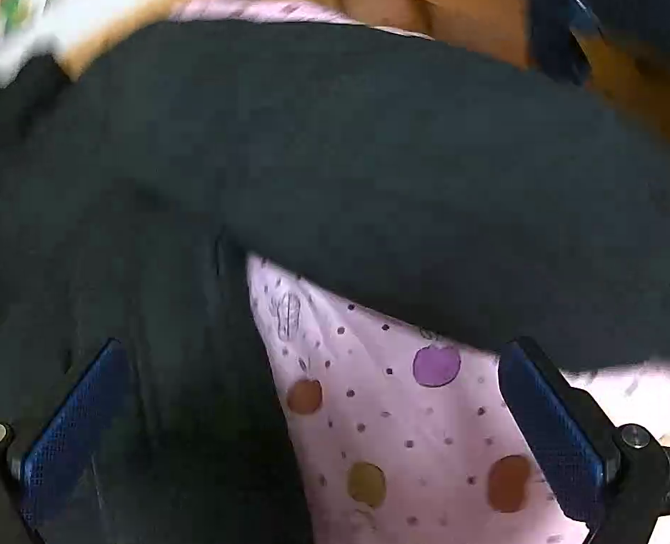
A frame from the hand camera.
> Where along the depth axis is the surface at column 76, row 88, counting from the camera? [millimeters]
384 mm.
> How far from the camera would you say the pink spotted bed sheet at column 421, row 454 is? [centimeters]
13.6 cm.
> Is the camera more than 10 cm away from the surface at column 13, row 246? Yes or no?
Yes.
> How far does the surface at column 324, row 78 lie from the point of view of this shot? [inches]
8.6 in.
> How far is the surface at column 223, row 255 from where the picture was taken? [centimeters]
20.8 cm.
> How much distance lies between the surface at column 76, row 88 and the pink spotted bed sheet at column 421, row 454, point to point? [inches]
18.4 in.
